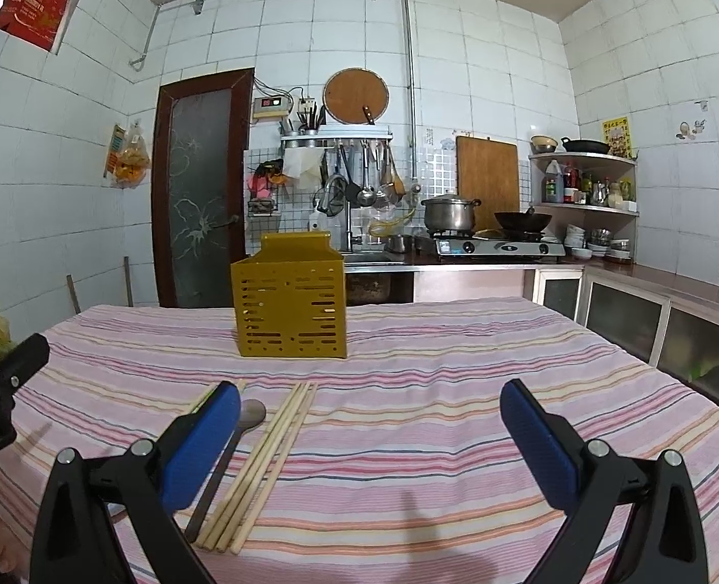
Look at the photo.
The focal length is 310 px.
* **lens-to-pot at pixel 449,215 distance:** 1.33 m
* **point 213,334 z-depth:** 0.47 m
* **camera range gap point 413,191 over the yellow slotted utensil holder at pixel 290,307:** 1.23 m
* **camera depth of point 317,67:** 1.47 m
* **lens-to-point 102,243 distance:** 1.35 m
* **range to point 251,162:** 1.56 m
